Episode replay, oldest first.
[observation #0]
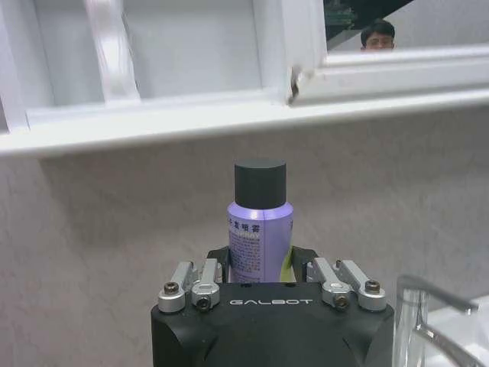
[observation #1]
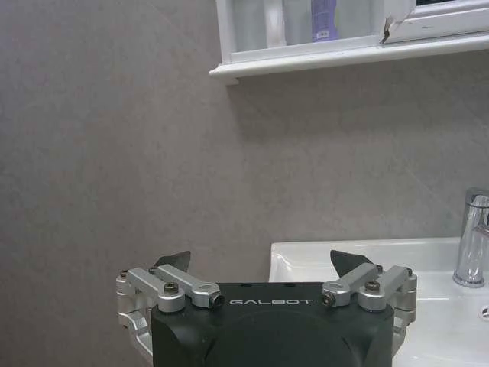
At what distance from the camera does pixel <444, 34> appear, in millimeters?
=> 469 millimeters from the camera.
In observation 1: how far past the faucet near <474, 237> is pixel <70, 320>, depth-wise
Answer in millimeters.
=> Estimated 297 millimeters.
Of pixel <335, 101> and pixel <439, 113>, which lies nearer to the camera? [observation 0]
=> The closer one is pixel <335, 101>.
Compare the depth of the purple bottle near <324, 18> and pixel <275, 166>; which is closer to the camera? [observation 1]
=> The closer one is the purple bottle near <324, 18>.
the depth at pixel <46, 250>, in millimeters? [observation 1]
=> Maybe 808 millimeters.
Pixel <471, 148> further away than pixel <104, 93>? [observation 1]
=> no
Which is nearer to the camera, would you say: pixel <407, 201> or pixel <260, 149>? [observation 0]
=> Pixel <260, 149> is closer to the camera.
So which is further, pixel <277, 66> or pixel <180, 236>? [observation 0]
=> Farther: pixel <180, 236>
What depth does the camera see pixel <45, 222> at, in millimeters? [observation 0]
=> It's 390 millimeters away.
